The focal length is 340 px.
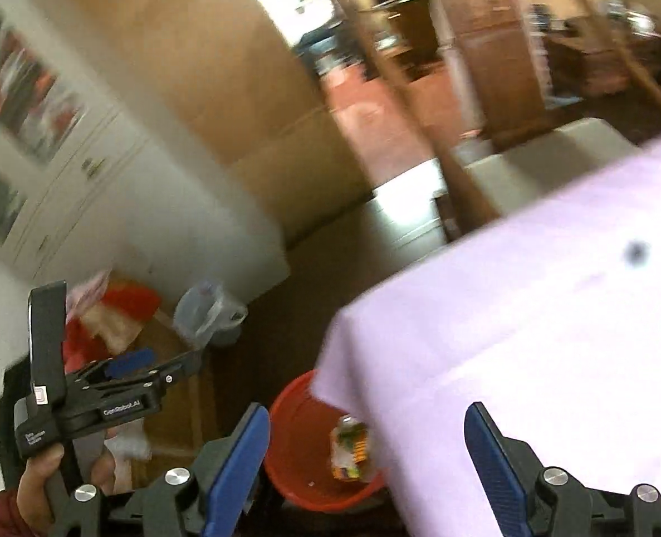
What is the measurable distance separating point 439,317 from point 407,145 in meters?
2.108

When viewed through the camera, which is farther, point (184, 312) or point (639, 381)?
point (184, 312)

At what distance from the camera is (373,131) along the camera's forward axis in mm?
2420

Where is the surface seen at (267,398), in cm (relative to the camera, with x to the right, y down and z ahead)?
(-25.7, 49.5, 125.1)

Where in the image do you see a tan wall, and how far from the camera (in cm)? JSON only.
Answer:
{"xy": [187, 68], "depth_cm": 114.5}

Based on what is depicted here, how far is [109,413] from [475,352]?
0.250 m

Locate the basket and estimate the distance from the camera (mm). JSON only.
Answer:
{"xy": [293, 442], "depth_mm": 500}

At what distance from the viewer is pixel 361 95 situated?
2.973 m

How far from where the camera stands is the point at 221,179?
137.4 centimetres

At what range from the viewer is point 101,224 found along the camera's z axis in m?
1.069

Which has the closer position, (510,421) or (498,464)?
(498,464)

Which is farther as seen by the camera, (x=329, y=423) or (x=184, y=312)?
(x=184, y=312)

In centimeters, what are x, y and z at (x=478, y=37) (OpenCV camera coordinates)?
(28.1, -49.5, 54.2)

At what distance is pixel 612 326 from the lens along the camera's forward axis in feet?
0.568

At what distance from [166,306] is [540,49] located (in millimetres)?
2161

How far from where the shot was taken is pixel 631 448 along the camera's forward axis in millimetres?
125

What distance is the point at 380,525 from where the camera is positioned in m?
0.531

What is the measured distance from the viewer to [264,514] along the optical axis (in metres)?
0.748

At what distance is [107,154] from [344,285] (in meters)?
1.055
